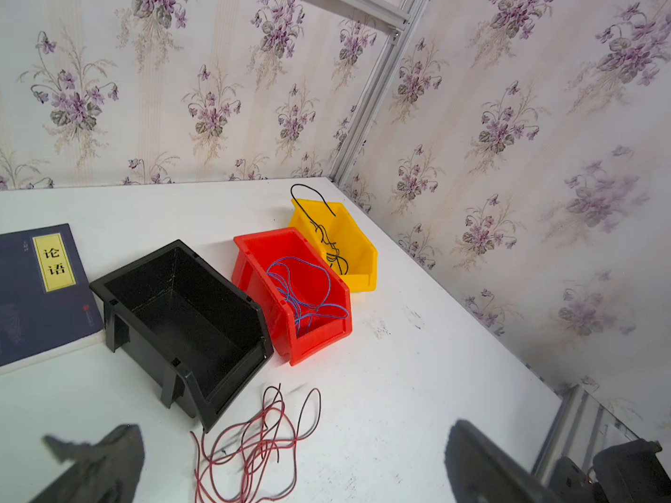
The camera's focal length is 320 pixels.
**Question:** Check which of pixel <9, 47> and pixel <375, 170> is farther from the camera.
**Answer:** pixel <375, 170>

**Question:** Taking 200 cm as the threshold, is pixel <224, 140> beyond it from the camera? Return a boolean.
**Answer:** false

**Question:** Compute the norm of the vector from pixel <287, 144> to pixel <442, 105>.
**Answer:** about 38.1 cm

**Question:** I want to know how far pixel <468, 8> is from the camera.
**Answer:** about 73.8 cm

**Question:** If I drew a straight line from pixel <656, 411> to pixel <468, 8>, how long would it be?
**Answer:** about 81.9 cm

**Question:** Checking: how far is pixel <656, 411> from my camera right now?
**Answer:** about 64.7 cm

